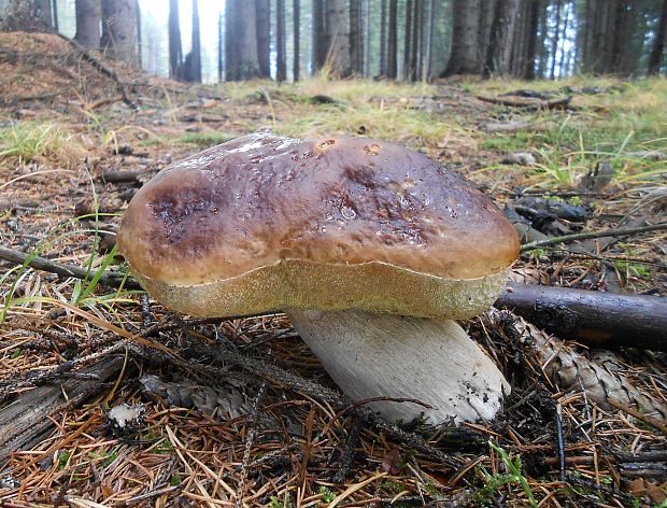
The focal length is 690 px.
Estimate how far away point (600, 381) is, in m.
1.349
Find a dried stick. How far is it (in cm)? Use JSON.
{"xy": [529, 102], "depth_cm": 342.3}
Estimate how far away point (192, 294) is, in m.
1.189
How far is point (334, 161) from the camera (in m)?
1.223
